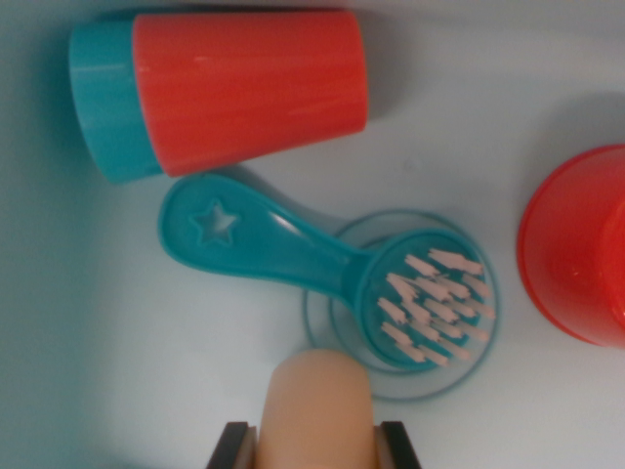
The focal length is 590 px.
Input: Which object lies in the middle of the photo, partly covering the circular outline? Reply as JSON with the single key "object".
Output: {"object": "brush"}
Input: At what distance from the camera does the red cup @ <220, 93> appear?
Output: 14.3 centimeters
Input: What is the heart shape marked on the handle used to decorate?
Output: The shape marked on the handle is a star, not a heart, and it decorates the brush.
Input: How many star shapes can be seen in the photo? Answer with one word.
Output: One
